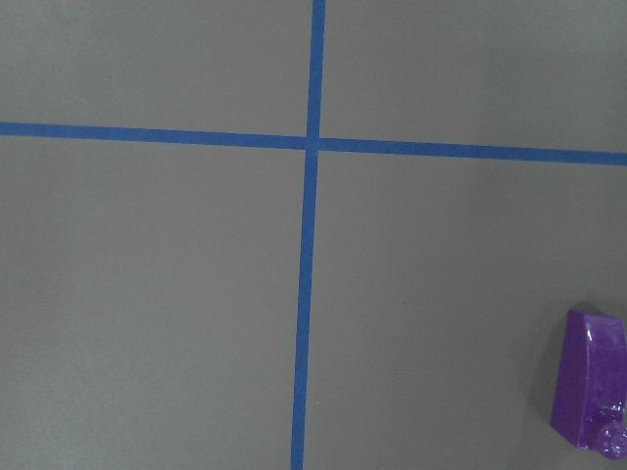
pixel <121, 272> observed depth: 35.4 cm
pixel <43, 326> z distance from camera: 35.5 cm
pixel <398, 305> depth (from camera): 35.8 cm
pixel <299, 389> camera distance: 35.9 cm
